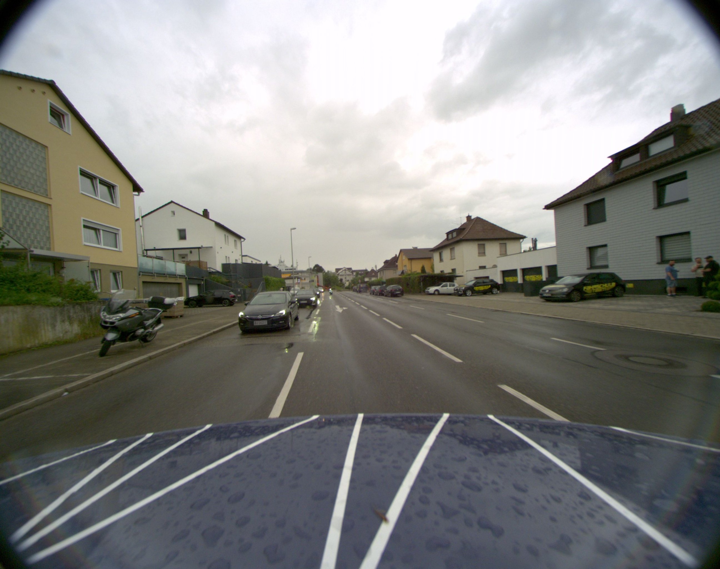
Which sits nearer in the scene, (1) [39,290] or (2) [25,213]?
(1) [39,290]

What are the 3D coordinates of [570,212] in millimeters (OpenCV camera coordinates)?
(14512, -5170, 17525)

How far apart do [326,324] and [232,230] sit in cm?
2866

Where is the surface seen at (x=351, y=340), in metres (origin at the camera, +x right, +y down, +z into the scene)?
(-0.30, 1.61, 7.61)

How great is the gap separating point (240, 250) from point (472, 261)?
107ft

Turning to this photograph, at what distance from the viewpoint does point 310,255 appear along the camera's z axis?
72.3 m

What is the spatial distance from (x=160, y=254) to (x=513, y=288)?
124ft

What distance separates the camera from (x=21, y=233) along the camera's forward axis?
10.9 m

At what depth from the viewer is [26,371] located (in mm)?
5390

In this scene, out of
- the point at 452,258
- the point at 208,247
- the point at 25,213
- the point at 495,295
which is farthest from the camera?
the point at 452,258

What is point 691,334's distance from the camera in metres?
6.68

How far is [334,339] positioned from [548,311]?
10200 millimetres

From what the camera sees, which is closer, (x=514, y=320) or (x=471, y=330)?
(x=471, y=330)

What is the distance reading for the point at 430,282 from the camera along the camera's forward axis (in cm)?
3134

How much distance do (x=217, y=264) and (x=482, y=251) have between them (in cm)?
3255

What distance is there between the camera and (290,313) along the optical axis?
9801mm

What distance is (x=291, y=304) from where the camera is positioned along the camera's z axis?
10.2 meters

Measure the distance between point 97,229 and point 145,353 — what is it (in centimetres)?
1348

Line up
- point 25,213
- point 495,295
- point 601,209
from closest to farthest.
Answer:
point 25,213
point 601,209
point 495,295

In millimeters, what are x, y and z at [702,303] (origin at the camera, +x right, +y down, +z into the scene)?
(13810, 639, 10242)

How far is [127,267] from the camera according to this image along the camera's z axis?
1639 cm

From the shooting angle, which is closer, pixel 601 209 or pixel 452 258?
pixel 601 209

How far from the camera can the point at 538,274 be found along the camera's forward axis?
70.0ft
